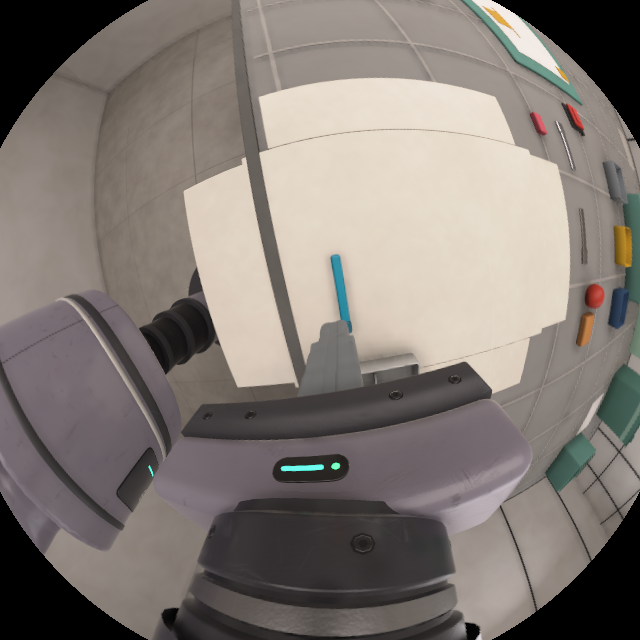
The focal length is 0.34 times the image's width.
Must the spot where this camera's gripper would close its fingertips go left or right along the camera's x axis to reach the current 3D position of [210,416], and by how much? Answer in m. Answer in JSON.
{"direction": "left", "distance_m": 0.057}

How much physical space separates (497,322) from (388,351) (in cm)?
20.3

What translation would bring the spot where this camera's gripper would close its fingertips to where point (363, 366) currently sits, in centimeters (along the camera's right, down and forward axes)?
(4.8, 5.4, 11.8)

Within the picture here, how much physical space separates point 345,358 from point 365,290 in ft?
0.608

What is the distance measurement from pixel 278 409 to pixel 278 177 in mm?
281

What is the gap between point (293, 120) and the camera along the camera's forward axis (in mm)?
212

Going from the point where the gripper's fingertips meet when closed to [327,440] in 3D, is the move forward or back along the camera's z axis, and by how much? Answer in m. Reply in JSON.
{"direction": "back", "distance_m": 0.132}

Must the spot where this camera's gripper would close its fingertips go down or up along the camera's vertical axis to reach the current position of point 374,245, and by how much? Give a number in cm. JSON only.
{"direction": "up", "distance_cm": 10.8}

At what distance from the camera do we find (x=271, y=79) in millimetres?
185

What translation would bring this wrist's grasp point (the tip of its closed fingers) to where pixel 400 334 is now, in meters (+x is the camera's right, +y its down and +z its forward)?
(0.102, 0.009, 0.117)

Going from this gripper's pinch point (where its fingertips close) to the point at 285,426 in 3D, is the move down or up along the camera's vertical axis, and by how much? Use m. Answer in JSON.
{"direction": "down", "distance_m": 0.021}

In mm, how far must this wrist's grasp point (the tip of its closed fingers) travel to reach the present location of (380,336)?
140

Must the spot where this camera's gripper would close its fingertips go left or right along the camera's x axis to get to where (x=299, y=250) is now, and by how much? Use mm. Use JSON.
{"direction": "left", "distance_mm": 41}

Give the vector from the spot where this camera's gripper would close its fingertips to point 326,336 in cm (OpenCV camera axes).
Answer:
(-0.9, -0.1, -3.2)

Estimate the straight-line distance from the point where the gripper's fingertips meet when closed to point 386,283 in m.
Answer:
0.136

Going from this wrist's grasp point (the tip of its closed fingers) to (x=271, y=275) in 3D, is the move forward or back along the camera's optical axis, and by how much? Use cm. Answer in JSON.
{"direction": "forward", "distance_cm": 10.0}

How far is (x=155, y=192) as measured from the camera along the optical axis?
0.880 meters

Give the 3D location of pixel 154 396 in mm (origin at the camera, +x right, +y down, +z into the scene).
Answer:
(-219, 101, 220)

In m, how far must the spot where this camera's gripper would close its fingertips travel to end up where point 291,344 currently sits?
0.143

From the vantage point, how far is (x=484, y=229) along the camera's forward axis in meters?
0.241
